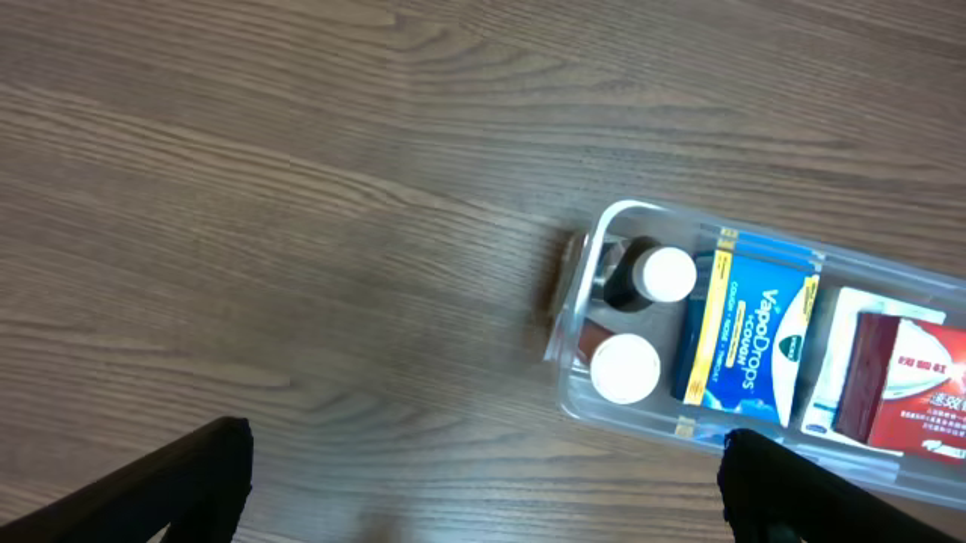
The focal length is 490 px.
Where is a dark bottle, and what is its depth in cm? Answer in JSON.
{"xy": [655, 272], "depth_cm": 26.1}
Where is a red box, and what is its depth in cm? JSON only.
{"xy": [903, 392], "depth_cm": 31.4}
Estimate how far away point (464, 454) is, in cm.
37.6
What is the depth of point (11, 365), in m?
0.356
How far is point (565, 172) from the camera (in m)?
0.375
